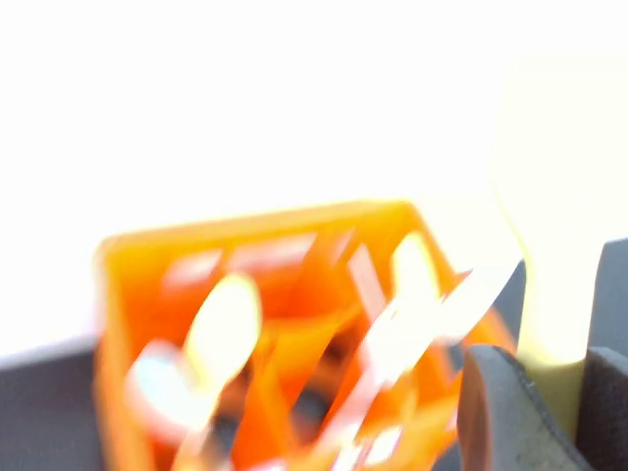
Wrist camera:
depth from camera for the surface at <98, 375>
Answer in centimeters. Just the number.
43.4
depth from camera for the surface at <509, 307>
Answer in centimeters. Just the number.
58.9
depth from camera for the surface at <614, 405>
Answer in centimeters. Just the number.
9.7
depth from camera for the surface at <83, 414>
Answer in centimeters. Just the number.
41.1
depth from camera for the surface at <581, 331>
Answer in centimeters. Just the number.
11.5
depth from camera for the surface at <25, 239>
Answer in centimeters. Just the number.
39.2
